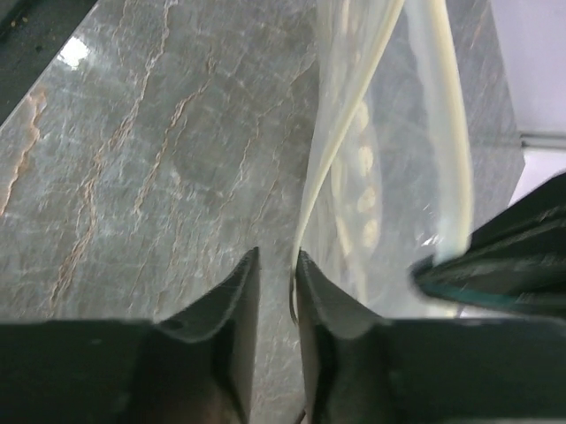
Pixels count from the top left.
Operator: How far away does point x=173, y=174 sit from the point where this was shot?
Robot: 219 millimeters
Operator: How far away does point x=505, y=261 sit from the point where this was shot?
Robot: 134 millimeters
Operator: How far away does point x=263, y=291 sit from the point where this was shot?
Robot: 294 millimeters
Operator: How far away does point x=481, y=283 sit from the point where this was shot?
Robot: 144 millimeters
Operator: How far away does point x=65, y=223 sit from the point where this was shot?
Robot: 185 millimeters
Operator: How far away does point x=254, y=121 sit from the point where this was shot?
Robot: 250 millimeters
